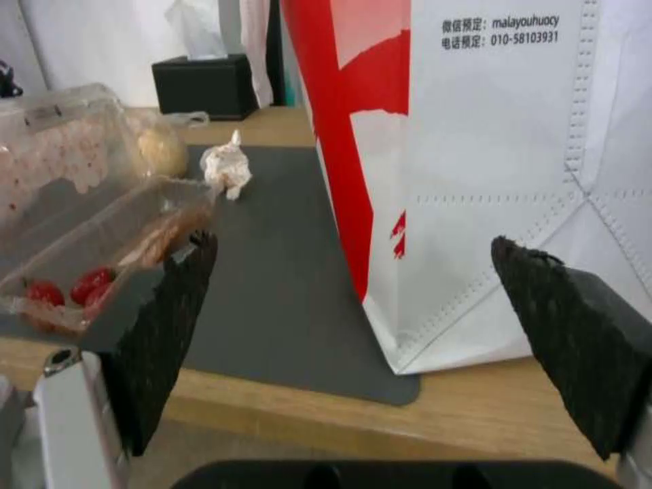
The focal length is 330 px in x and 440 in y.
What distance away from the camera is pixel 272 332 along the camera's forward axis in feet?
0.863

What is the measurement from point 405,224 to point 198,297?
0.404 ft

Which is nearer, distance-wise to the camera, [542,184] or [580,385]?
[580,385]

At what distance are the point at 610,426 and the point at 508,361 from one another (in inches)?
6.52

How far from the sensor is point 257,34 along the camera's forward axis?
0.234 m

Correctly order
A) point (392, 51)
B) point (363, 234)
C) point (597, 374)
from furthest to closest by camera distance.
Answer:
point (363, 234) > point (392, 51) > point (597, 374)

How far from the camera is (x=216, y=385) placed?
0.755 feet

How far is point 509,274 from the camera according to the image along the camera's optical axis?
114 millimetres

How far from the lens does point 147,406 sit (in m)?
0.080

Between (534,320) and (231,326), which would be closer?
(534,320)

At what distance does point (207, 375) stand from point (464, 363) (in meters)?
0.177

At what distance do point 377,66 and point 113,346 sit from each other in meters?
0.155

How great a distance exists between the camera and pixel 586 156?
0.174m

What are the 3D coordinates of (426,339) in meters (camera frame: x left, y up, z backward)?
(-0.064, -0.045, -0.214)

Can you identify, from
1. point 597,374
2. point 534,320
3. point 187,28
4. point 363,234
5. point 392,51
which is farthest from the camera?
point 187,28

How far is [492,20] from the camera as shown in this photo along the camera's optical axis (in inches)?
6.21

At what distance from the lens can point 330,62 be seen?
0.195m

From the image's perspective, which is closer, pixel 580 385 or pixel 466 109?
pixel 580 385

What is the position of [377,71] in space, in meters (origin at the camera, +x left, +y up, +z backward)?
(-0.027, 0.070, -0.177)

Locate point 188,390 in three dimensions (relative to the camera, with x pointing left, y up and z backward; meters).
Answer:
(0.096, -0.075, -0.229)

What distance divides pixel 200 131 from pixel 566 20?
65.7 centimetres

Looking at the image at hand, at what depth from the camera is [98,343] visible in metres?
0.074

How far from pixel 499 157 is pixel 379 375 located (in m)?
0.126
